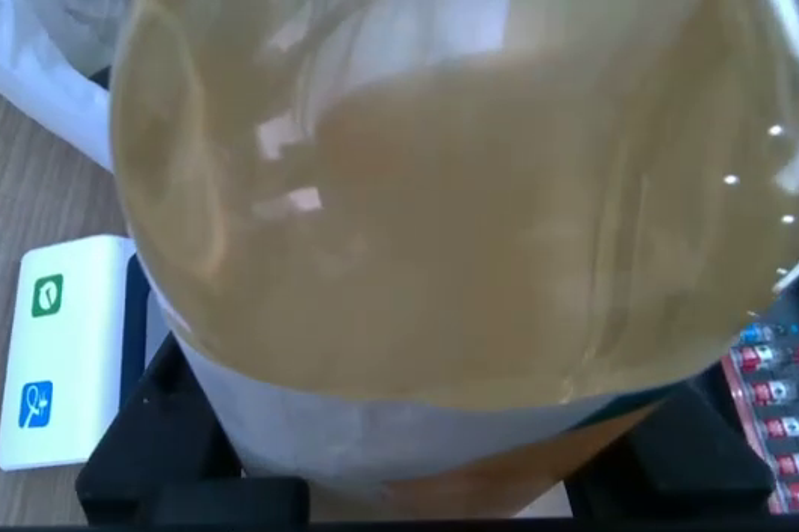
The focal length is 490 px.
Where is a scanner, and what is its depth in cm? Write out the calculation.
Position in the image: (70, 373)
Edge pixels: (71, 463), (101, 236)
Apparent size = √((101 - 71)² + (463 - 236)²) = 229 px
Real size ≈ 9.5 cm
Distance = focal length · real size / apparent size = 490 · 9.5 / 229 = 20.3 cm
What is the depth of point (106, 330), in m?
0.21
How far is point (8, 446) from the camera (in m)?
0.20
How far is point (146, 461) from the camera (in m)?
0.07
